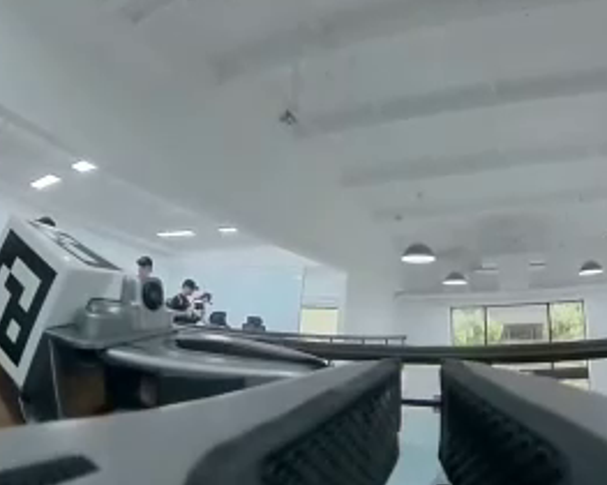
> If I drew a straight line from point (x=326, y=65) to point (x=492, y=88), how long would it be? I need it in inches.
About 75.8 inches apart.
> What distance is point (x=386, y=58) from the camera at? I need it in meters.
Close to 3.159 meters.
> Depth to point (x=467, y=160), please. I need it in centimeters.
465.8 centimeters.
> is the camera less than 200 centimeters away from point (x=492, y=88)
Nope
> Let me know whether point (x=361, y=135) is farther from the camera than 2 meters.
Yep
